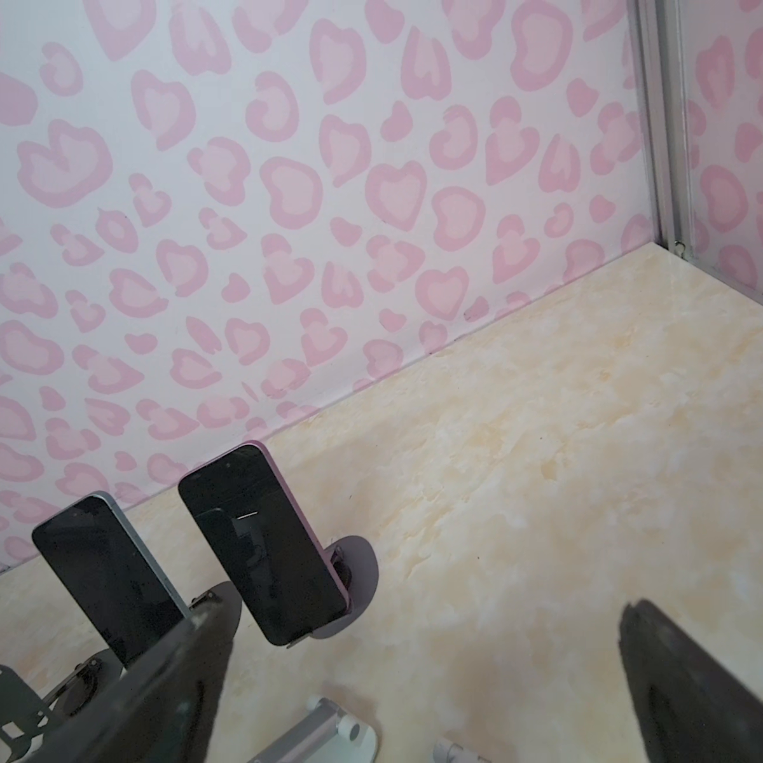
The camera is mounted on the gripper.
is the claw on the left of the phone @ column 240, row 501?
(A) No (B) Yes
A
Measured from the phone, is the white stand @ column 329, row 737 up or down in the camera frame?
(A) down (B) up
A
From the camera's view, is my hand to the left of the white stand @ column 329, row 737?
(A) No (B) Yes
A
